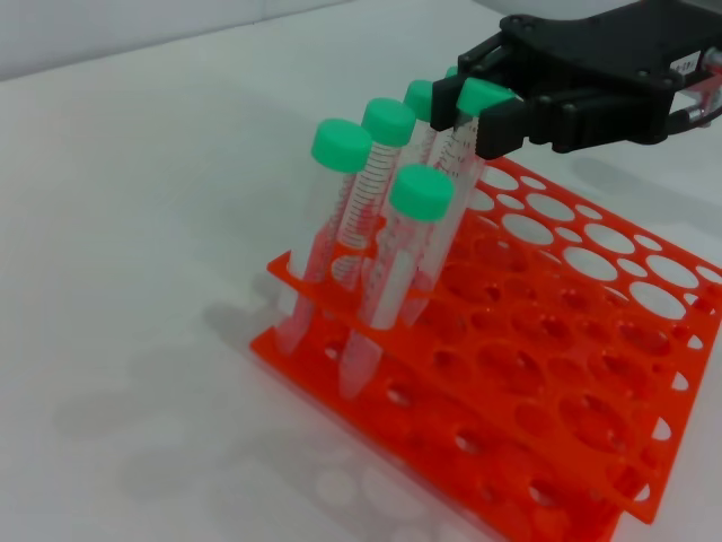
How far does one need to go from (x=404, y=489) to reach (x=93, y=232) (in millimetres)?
199

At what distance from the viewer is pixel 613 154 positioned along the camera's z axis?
2.030 feet

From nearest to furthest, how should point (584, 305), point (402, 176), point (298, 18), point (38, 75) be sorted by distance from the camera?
point (402, 176), point (584, 305), point (38, 75), point (298, 18)

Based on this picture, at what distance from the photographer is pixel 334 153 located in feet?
0.808

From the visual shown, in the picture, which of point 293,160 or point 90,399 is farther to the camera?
point 293,160

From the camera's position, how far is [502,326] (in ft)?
0.974

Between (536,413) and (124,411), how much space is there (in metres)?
0.160

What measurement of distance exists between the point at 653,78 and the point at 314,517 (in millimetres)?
200

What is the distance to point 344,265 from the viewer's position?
0.293m

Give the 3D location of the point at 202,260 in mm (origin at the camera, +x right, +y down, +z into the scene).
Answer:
(-78, -7, 354)

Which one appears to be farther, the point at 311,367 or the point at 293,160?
the point at 293,160

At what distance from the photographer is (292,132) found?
0.487m

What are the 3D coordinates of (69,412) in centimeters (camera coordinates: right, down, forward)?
(-10.8, 5.3, 26.5)

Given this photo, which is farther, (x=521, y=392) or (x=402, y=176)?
(x=521, y=392)

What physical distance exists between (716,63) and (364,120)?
5.53 inches

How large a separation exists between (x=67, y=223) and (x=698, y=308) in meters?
0.324

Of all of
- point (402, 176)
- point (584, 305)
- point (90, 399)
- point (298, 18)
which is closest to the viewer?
point (402, 176)

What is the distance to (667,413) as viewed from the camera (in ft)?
0.927

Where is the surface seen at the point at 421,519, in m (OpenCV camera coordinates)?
(0.026, 0.096, 0.270)

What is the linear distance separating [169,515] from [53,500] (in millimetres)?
39

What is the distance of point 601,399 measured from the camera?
27.6 centimetres

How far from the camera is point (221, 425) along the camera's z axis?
0.279 metres

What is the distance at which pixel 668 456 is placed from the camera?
26.2 centimetres
